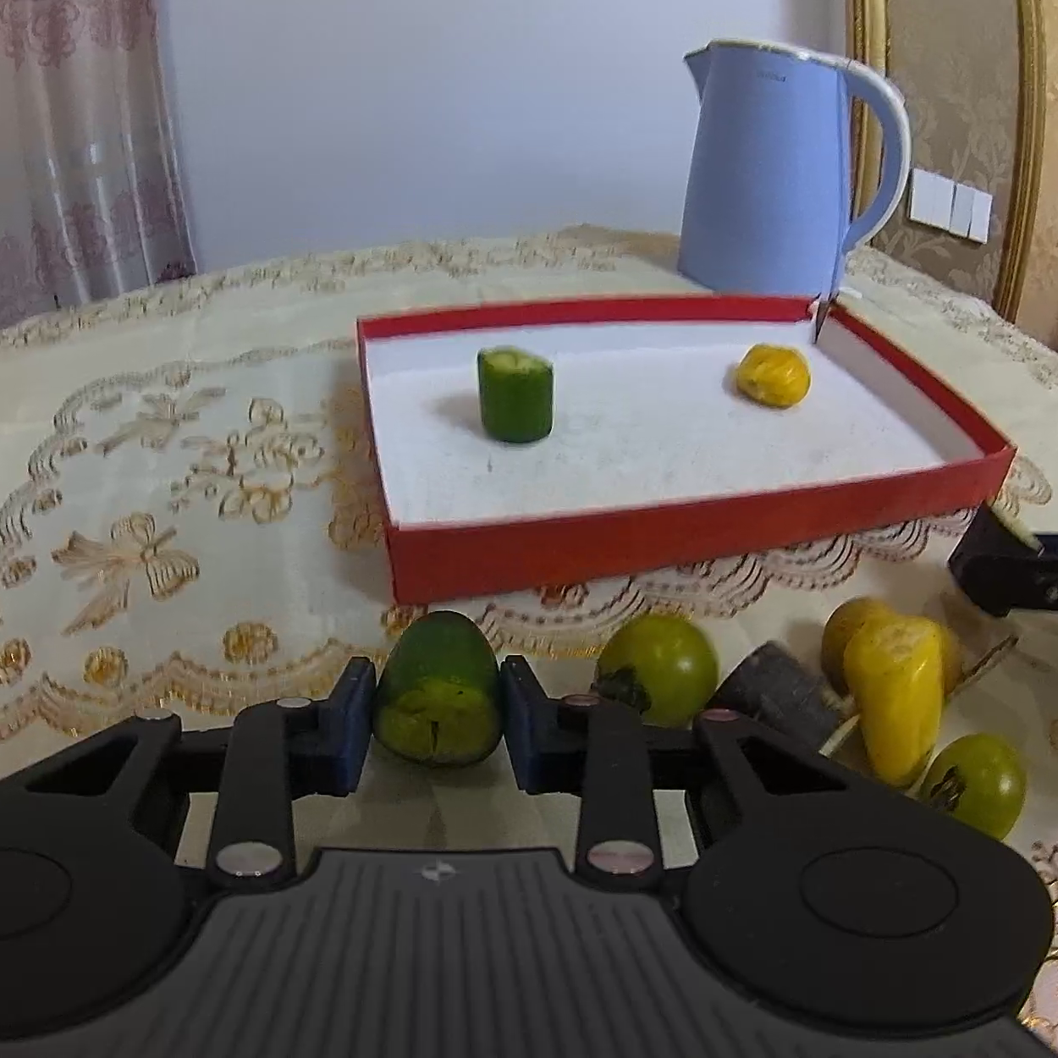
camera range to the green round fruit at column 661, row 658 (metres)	0.152
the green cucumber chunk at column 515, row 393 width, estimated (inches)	1.3
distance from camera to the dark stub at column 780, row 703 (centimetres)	13.6
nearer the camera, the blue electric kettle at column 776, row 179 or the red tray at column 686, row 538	red tray
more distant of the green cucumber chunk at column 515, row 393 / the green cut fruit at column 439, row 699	green cucumber chunk
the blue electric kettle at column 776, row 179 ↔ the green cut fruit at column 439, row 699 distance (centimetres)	49.5
